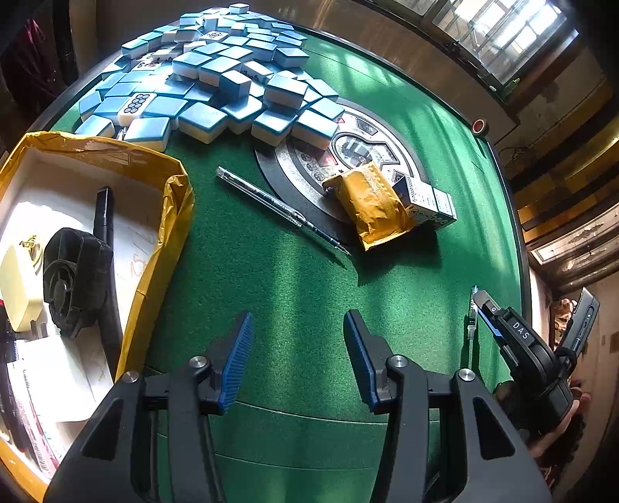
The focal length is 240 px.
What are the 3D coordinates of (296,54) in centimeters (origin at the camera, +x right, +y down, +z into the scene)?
(-0.2, -27.1, 23.9)

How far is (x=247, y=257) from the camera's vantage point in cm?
17.6

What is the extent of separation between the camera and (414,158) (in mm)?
289

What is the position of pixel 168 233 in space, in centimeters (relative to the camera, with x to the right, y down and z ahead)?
(-7.1, -1.2, 11.7)

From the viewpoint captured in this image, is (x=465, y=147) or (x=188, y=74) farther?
(x=465, y=147)

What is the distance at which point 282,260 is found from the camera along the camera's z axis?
183mm

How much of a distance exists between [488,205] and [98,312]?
1.797 ft

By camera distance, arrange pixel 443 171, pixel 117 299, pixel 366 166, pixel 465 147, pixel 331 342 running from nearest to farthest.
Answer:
pixel 117 299 < pixel 331 342 < pixel 366 166 < pixel 443 171 < pixel 465 147

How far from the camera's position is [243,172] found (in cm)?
19.9

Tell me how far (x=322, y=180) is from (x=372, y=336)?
0.165 metres

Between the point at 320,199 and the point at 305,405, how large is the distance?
174 millimetres

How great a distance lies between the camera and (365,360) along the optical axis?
8.1 centimetres

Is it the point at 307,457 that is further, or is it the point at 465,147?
the point at 465,147

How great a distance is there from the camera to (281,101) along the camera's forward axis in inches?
8.19

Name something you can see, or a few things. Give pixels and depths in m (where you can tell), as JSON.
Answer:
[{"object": "pale yellow case", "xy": [19, 286]}, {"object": "yellow-lined box", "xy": [170, 217], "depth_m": 0.120}, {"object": "pen", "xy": [471, 315], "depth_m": 0.230}, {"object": "crumpled yellow packet", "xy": [371, 205], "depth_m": 0.194}, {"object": "small printed carton", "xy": [426, 201], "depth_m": 0.207}]

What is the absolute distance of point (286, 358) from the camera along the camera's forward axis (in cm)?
16.0

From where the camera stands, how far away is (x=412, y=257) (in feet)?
0.742

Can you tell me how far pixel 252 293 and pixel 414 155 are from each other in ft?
0.954
